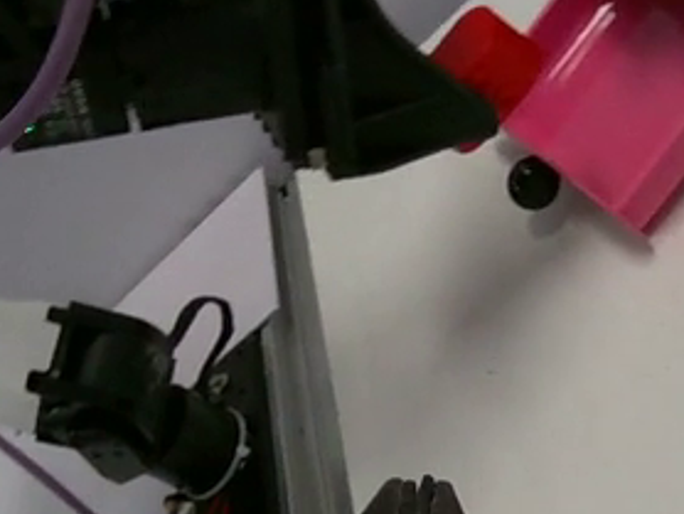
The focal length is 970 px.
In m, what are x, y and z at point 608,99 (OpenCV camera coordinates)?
(0.157, -0.092, 0.568)

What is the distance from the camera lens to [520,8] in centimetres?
70.8

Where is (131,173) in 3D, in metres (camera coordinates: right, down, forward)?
(-0.179, -0.070, 0.878)

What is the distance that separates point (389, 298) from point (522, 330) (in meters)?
0.130

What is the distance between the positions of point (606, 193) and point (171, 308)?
1.495ft

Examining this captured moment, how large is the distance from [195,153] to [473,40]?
45.6cm

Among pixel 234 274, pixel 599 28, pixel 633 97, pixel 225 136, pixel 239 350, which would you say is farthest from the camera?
pixel 225 136

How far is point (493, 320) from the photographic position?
0.551m

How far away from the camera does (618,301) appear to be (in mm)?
487

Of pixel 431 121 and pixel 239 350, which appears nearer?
pixel 431 121

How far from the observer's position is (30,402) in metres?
0.555

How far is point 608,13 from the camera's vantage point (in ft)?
1.976

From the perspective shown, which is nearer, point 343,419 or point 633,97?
point 633,97

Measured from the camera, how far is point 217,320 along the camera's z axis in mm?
791

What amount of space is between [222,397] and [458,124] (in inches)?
13.48

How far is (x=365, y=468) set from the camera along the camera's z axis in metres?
0.568

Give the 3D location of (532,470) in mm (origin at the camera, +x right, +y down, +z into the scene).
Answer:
(95, 106, 468)

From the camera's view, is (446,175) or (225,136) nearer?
(446,175)

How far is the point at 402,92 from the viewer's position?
0.420m

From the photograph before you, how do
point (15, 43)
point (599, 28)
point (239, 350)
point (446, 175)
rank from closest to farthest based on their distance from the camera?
point (15, 43) → point (599, 28) → point (446, 175) → point (239, 350)

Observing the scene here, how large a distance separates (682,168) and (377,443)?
23.7 cm

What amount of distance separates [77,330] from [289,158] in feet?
0.752

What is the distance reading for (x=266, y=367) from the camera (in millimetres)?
701
